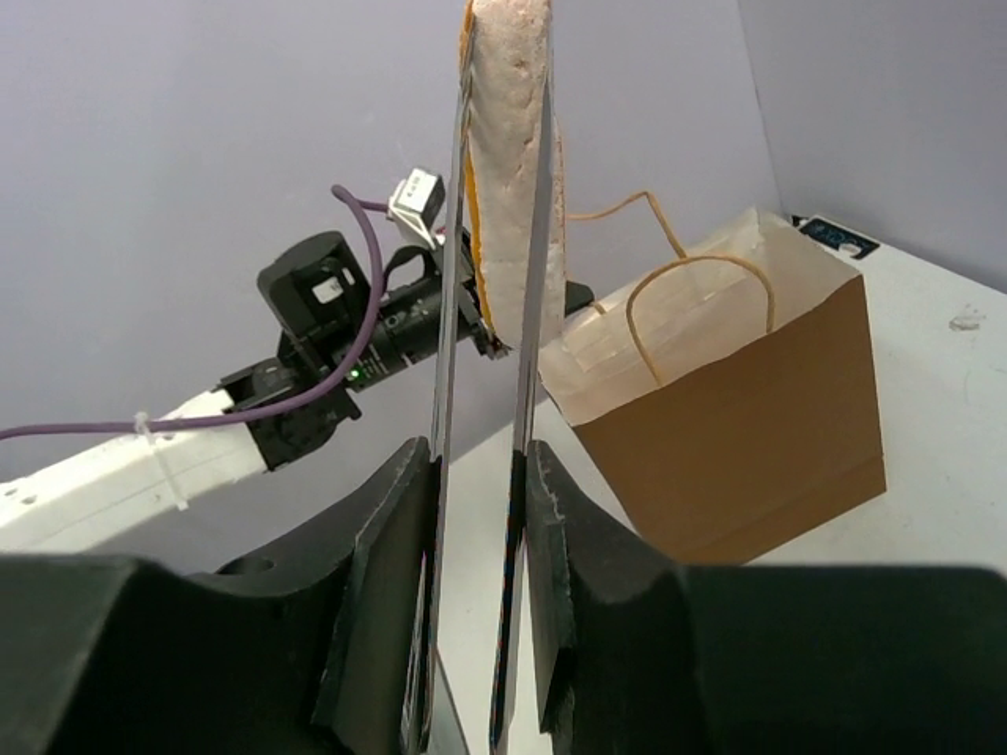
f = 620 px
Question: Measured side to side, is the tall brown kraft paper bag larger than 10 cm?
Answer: Yes

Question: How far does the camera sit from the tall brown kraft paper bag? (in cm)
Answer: 42.6

